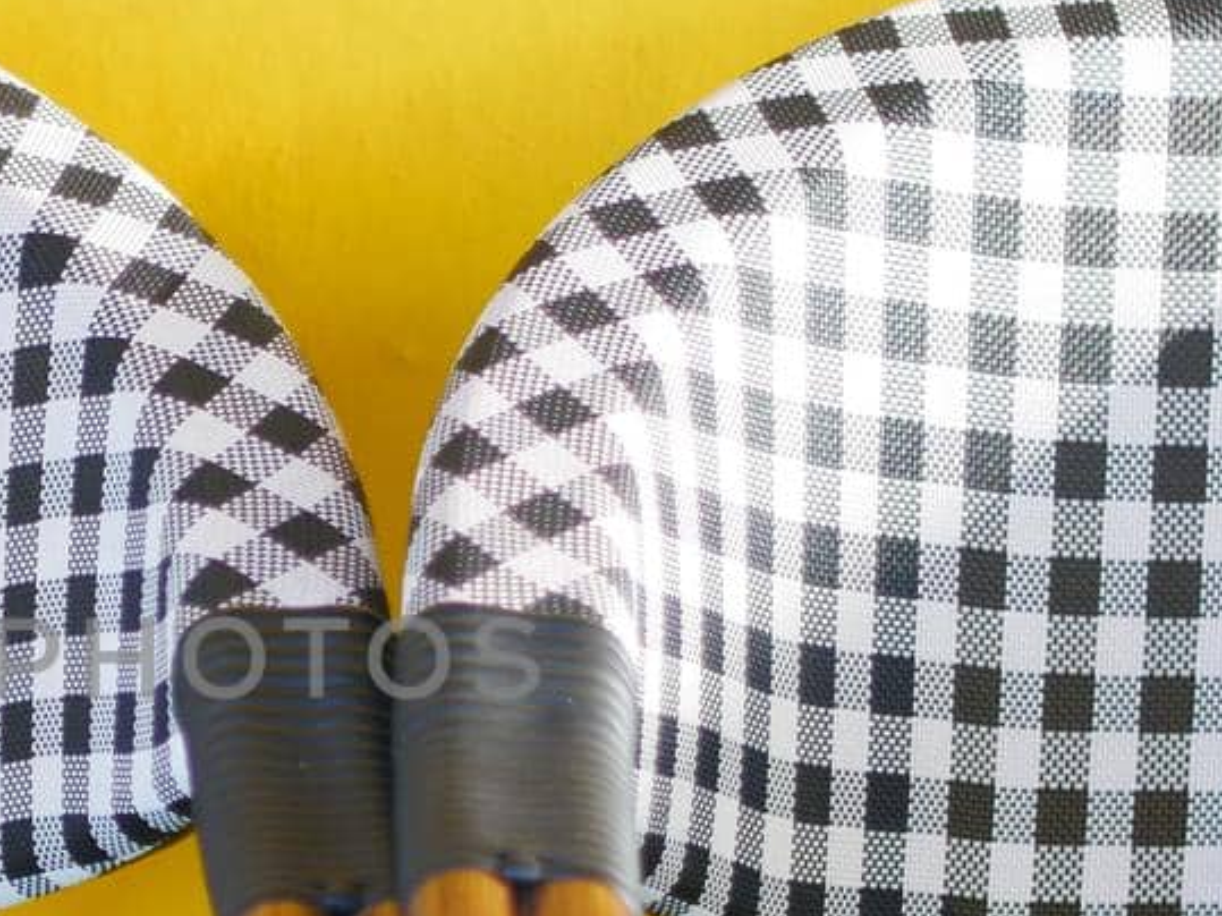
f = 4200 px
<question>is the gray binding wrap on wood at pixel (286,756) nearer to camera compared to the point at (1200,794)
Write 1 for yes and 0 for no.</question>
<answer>1</answer>
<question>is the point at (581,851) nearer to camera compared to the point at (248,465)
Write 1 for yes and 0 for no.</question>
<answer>1</answer>
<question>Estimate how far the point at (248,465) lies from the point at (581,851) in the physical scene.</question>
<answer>Estimated: 17.9 centimeters.</answer>
